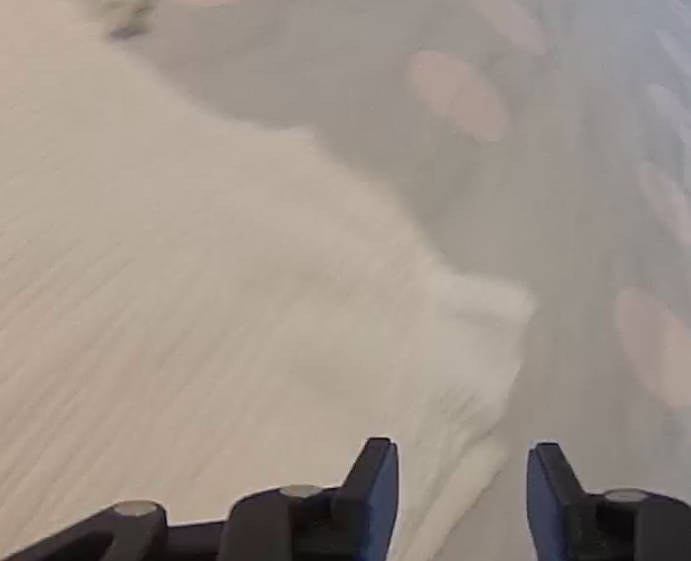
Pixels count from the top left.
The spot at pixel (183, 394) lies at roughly 0.235 meters from the camera.
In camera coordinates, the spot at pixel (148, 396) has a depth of 0.229 meters.
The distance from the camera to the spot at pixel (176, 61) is 0.328 meters.
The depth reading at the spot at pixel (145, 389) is 0.229 meters.
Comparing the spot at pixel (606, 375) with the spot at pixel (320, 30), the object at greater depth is the spot at pixel (320, 30).
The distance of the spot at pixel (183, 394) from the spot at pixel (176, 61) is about 0.165 meters.
